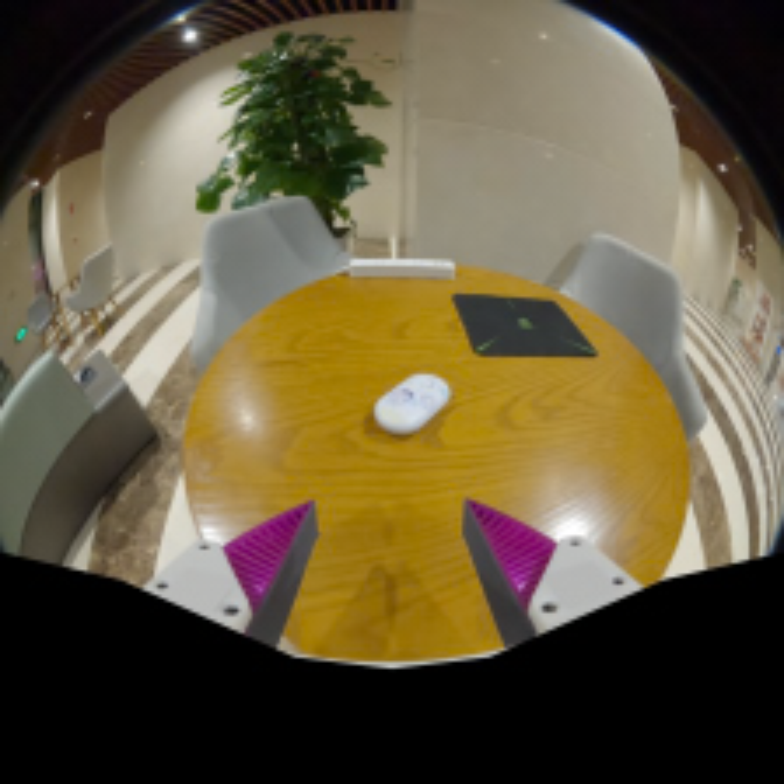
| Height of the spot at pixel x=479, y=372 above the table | 0.0cm. |
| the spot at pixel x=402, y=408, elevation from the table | 2.1cm. |
